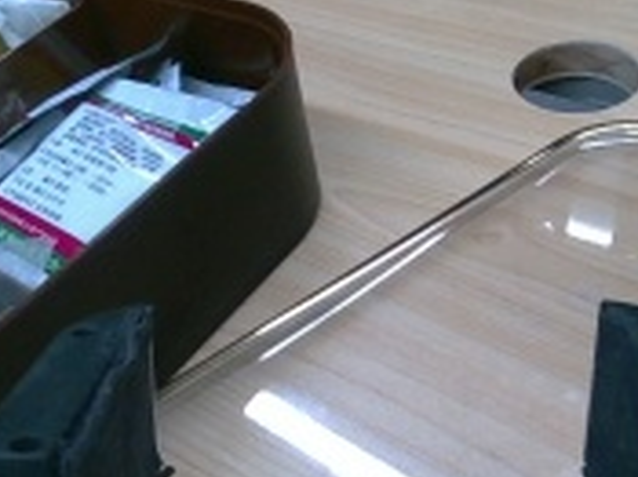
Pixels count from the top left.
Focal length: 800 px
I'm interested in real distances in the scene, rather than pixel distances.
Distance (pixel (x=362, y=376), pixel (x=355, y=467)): 31 mm.
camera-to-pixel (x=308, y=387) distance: 237 mm.
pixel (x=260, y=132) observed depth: 245 mm.
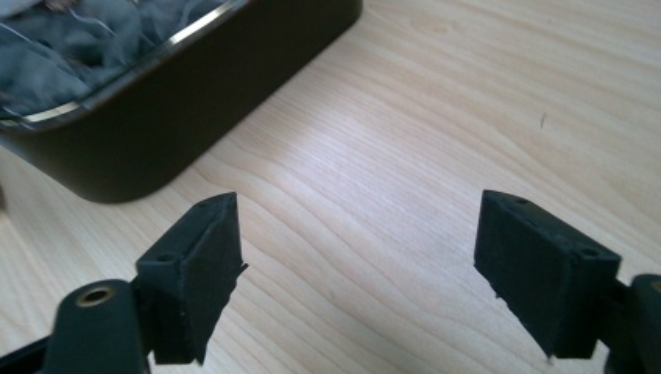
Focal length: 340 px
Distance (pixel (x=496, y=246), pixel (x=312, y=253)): 96 mm.
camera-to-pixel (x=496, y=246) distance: 88 mm.
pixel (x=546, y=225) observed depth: 74 mm.
